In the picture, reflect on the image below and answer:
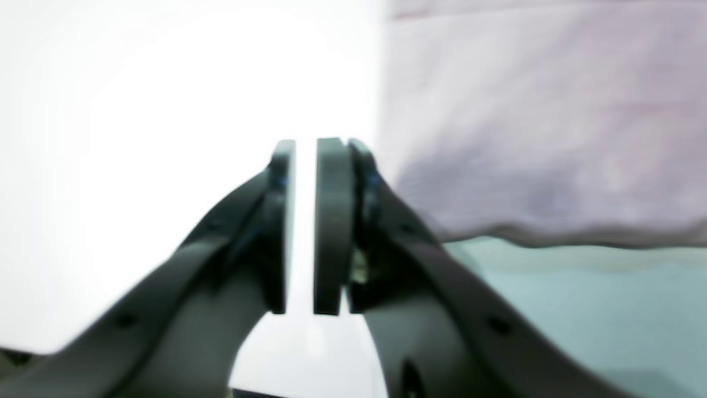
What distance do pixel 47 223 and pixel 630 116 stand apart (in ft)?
0.882

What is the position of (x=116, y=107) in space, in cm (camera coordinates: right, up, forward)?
(-12.1, 4.7, 19.4)

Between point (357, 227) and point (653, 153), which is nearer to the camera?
point (357, 227)

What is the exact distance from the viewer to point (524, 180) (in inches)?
6.32

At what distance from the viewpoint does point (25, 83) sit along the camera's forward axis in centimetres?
20.3

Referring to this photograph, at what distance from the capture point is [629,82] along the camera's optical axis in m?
0.154

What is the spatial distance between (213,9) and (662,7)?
185mm

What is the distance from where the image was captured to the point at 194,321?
6.7cm

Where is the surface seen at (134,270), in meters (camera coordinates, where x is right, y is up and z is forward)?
(-0.111, -0.036, 0.196)

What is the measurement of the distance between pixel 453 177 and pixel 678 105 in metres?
0.081

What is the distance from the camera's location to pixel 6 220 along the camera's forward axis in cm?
20.4

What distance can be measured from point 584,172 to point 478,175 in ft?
0.122

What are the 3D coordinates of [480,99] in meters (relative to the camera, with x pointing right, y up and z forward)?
(0.050, 0.040, 0.163)

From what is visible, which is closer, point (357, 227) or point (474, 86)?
point (357, 227)

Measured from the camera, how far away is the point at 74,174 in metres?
0.197

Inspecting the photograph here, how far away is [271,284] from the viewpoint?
0.095 metres

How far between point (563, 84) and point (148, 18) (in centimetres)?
19.1

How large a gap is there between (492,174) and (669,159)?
59 mm

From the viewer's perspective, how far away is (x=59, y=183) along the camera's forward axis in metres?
0.198

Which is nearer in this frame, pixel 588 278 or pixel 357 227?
pixel 357 227

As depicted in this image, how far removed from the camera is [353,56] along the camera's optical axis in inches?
6.88
